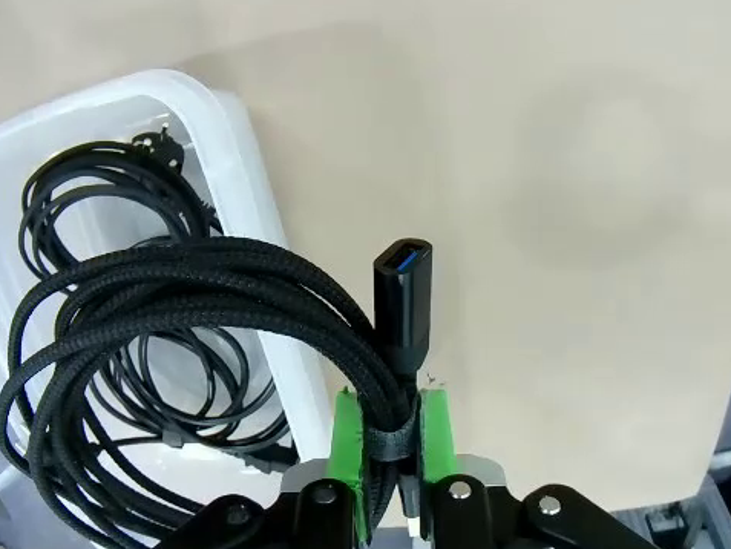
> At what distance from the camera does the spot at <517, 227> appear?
~0.351 m
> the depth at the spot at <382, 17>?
~0.305 m
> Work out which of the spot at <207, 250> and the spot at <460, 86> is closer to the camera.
The spot at <207, 250>
